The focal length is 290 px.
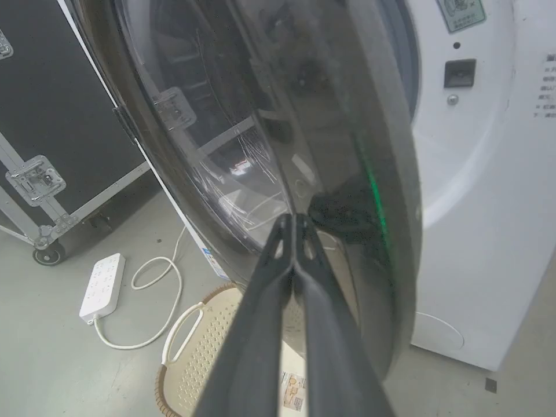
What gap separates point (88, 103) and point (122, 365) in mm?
853

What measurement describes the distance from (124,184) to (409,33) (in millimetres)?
1157

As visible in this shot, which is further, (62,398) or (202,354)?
(62,398)

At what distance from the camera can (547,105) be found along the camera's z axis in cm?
19.2

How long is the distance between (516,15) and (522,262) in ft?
0.761

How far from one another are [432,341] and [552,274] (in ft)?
1.051

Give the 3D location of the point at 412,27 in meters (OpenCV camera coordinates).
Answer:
(0.109, -0.148, 0.223)

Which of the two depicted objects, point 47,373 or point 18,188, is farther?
point 18,188

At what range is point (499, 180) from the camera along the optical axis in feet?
0.794

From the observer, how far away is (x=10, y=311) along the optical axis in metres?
0.937

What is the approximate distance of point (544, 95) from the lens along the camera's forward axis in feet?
0.622

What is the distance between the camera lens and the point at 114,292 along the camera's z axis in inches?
33.13

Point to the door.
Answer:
(264,115)

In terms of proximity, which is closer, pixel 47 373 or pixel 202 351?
pixel 202 351

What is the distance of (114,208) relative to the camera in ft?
4.137

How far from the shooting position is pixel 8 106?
0.798 meters

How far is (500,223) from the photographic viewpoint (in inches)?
10.47

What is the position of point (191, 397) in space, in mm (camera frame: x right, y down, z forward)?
(-147, 323, 481)
